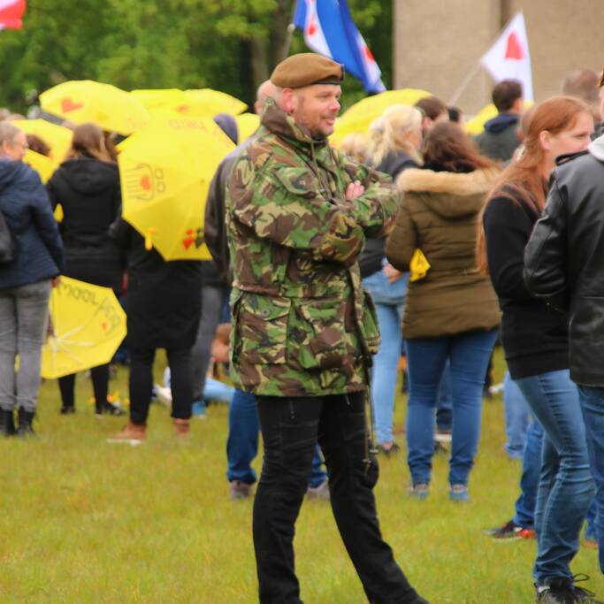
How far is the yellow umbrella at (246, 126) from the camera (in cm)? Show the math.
Opposite edges: (242, 113), (242, 143)
Real span ≈ 24.3 cm
Span in the image = 143 − 113 = 30 px
Focal length ≈ 2700 px
Depth = focal length × real span ÷ span in the image = 2700 × 24.3 ÷ 30 = 2187.0 cm
